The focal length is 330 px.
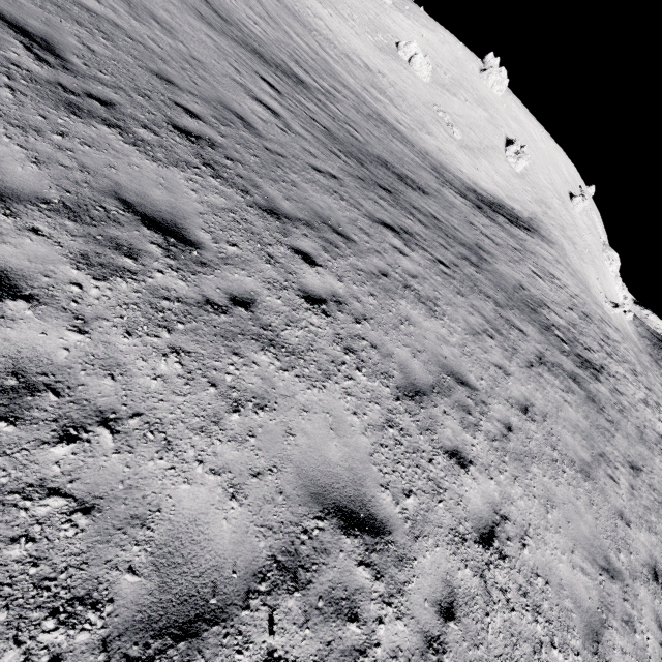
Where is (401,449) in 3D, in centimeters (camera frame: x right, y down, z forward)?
(95, 158, 443)

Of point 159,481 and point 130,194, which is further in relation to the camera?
point 130,194

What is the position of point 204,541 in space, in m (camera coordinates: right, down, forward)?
(-0.96, 1.59, 2.50)

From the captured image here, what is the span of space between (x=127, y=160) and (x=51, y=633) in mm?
5058

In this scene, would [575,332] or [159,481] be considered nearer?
[159,481]

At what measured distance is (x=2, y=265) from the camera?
2787 mm

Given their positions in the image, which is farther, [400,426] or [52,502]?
[400,426]

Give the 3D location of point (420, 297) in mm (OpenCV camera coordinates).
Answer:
(2153, -809, 7965)

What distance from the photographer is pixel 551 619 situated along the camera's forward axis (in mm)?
4340

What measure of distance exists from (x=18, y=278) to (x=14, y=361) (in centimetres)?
82

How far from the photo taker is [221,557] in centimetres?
251

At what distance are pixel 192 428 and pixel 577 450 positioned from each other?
30.5ft

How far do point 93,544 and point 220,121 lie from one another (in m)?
8.17

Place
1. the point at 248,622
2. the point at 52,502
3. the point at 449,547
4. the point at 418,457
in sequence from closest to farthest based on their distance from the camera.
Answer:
the point at 52,502, the point at 248,622, the point at 449,547, the point at 418,457

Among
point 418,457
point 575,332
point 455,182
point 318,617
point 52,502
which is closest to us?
point 52,502

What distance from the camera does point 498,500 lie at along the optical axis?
5086mm

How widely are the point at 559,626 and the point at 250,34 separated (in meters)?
22.5

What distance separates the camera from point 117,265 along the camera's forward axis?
347 cm

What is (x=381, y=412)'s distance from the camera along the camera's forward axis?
15.1ft

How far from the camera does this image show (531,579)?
14.8ft

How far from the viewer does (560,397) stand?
9.73m

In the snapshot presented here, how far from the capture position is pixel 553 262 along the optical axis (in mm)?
32469

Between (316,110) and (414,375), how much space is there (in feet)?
46.3
